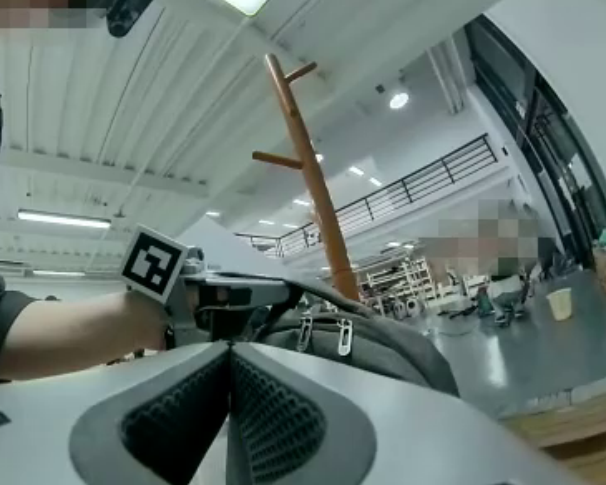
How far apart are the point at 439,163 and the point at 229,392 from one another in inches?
252.83

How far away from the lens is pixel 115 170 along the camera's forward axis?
2096 mm

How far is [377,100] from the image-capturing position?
4.79 metres

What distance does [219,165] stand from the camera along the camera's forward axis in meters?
2.73

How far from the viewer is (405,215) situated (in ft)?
19.32

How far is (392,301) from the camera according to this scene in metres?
5.08

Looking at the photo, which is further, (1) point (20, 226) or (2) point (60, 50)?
(1) point (20, 226)

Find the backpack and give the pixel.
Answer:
(374,341)

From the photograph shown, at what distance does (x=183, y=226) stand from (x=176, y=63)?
252.1 cm

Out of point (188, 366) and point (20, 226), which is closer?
point (188, 366)

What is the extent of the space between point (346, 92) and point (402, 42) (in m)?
0.58

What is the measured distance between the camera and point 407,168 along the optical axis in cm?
568.2

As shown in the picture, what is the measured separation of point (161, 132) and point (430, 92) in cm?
551.5

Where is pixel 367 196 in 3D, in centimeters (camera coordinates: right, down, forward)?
(151.6, -103.8, 586.2)

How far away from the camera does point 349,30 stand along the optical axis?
1.57m

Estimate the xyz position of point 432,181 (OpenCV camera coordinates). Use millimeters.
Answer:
(2928, -1295, 5473)

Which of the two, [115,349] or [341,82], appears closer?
[115,349]

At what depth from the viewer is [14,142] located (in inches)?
46.98
